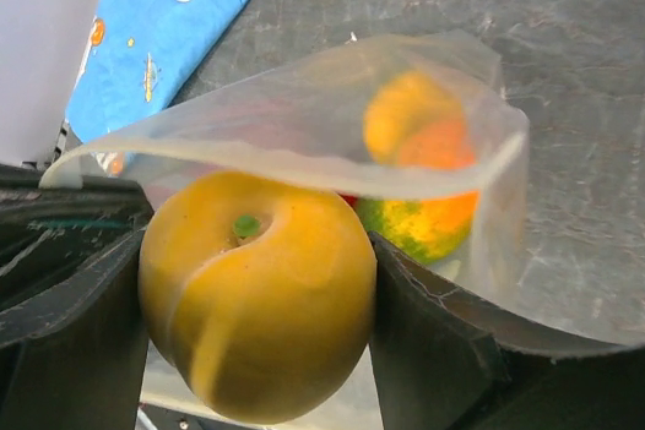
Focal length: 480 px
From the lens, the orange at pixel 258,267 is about 10.2cm away.
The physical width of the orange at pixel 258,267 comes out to 5.6cm.
